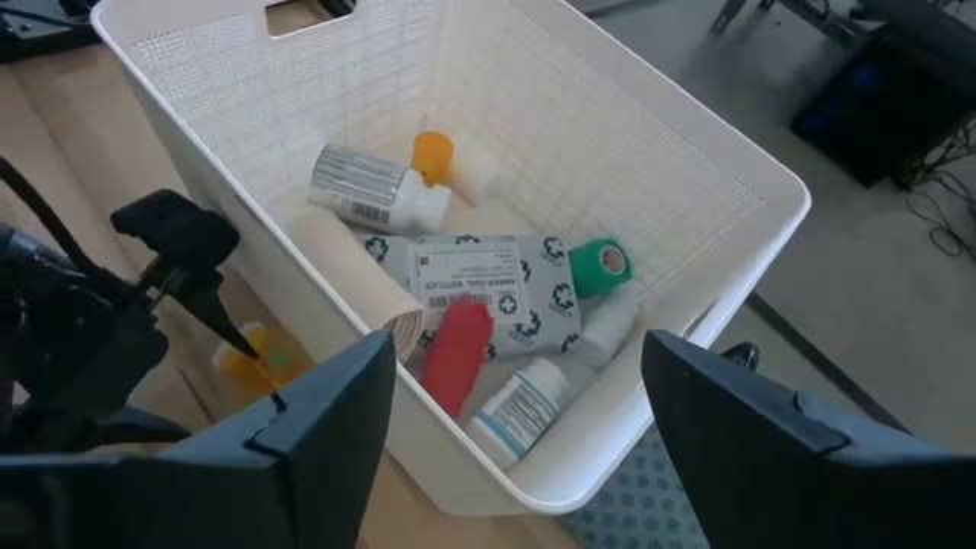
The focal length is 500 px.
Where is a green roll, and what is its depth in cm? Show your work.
Position in the image: (598, 260)
Opposite edges: (572, 276), (627, 257)
Span in pixels = sqrt((627 - 572)**2 + (276 - 257)**2) = 58 px
Real span ~ 5.2 cm
Depth = focal length * real span / span in pixels = 500 * 5.2 / 58 = 44.8 cm
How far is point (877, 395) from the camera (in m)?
1.799
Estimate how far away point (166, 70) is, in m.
0.308
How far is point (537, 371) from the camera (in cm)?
41.9
